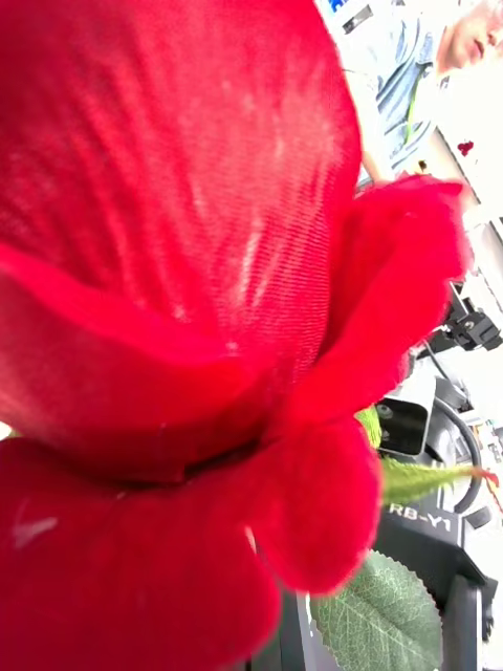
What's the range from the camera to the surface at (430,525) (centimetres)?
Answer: 19.6 centimetres
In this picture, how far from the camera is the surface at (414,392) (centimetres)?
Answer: 19.2 centimetres
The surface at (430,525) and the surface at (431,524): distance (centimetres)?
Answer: 0.1 centimetres
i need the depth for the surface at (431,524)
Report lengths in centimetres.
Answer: 19.6 centimetres
